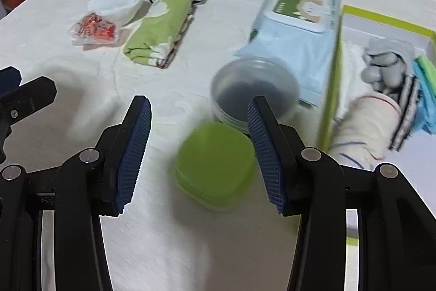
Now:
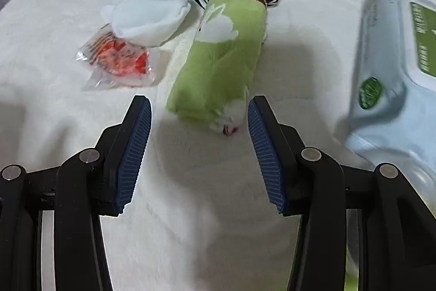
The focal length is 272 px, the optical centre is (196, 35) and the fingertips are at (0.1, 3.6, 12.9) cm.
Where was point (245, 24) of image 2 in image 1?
[174, 6]
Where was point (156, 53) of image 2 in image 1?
[121, 30]
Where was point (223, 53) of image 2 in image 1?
[158, 21]
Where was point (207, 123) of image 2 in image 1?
[147, 58]
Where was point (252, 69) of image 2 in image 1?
[177, 30]
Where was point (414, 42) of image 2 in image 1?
[276, 1]
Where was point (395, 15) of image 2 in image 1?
out of view
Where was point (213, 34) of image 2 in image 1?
[154, 12]
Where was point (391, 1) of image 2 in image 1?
out of view
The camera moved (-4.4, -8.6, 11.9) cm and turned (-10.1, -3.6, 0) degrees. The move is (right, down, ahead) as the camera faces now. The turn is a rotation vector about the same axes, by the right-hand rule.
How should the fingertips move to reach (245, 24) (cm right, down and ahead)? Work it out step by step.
In image 1: (174, 6)
Lens distortion: small
Without the rotation = (174, 6) rotated by (10.1, 3.6, 0) degrees = (191, -44)
Parallax in y = -44 − 24 = -68 px
Pixels from centre = -44 − 35 = -79 px
Depth = (focal length × move down − pixels from centre × move ahead) / parallax = (272 × (-8.6) − (-79) × 11.9) / (-68) = (-2339.2 − (-940.1)) / (-68) = -1399.1 / (-68) = 20.6 cm
Right of the camera = (x − centre x) × depth / focal length = (245 − 196) × 20.6 / 272 = 3.7 cm
Down from the camera = (y − centre y) × depth / focal length = (24 − 35) × 20.6 / 272 = -0.8 cm
From the fingertips = (right, down, depth) − fingertips = (3.7, -0.8, 20.6) − (0.1, 3.6, 12.9) = (3.6, -4.4, 7.7) cm
Would the fingertips close on that exact spot? no
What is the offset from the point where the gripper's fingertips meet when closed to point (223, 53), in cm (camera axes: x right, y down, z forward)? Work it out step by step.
In image 1: (158, 21)
Lens distortion: small
Without the rotation = (158, 21) rotated by (10.1, 3.6, 0) degrees = (175, -28)
Parallax in y = -28 − 53 = -81 px
Pixels from centre = -28 − 35 = -63 px
Depth = (focal length × move down − pixels from centre × move ahead) / parallax = (272 × (-8.6) − (-63) × 11.9) / (-81) = (-2339.2 − (-749.7)) / (-81) = -1589.5 / (-81) = 19.6 cm
Right of the camera = (x − centre x) × depth / focal length = (223 − 196) × 19.6 / 272 = 1.9 cm
Down from the camera = (y − centre y) × depth / focal length = (53 − 35) × 19.6 / 272 = 1.3 cm
From the fingertips = (right, down, depth) − fingertips = (1.9, 1.3, 19.6) − (0.1, 3.6, 12.9) = (1.8, -2.3, 6.7) cm
Would the fingertips close on that exact spot? no
